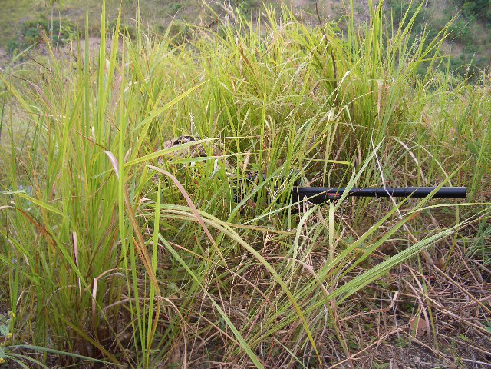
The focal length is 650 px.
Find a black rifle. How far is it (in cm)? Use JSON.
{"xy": [357, 191], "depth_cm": 220.0}
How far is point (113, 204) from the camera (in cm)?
198.2
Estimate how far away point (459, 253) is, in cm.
226.2
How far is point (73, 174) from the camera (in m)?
2.031
